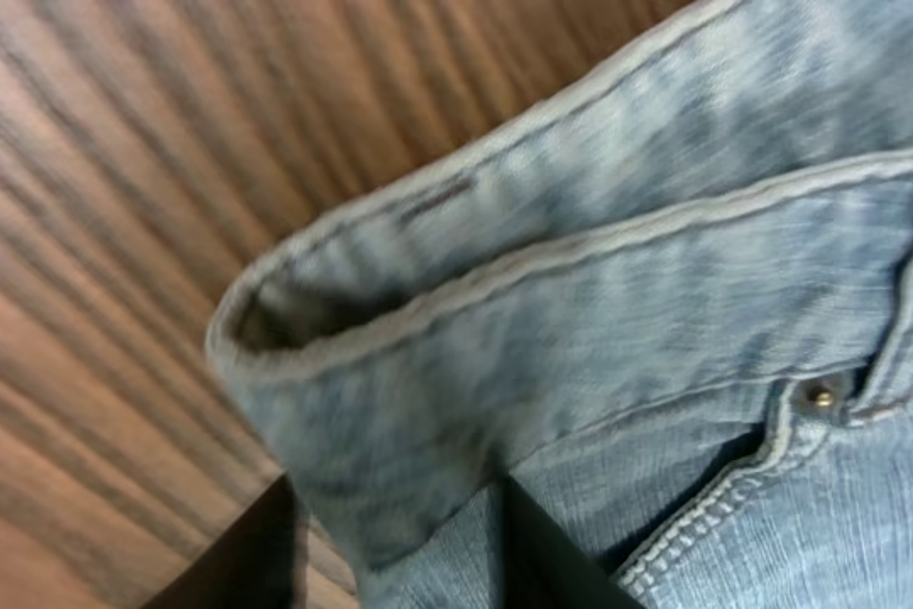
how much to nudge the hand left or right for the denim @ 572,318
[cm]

3 to the right

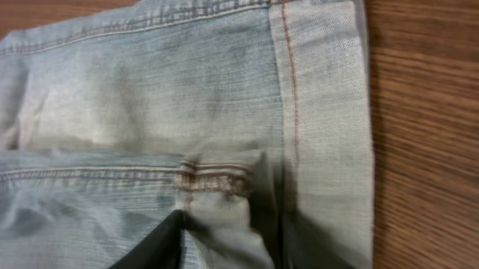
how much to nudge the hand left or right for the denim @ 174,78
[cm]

4 to the left

